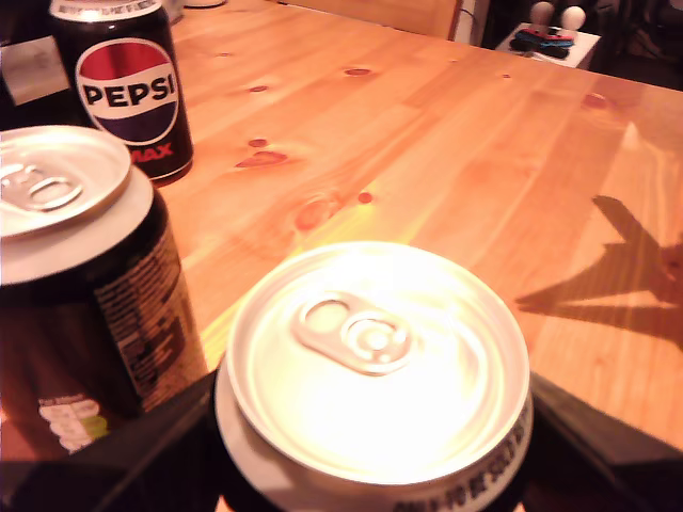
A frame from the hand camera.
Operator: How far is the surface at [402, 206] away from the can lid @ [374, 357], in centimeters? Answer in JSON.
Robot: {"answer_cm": 24.4}
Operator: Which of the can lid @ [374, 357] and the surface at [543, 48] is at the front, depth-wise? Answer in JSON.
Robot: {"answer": "can lid @ [374, 357]"}
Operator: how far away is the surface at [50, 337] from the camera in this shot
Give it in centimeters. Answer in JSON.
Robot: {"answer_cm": 11.9}
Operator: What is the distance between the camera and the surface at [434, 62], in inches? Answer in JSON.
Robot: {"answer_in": 20.9}
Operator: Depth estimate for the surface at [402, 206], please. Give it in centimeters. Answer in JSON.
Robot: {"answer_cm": 32.1}
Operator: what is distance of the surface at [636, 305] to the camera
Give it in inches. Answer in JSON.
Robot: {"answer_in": 10.2}
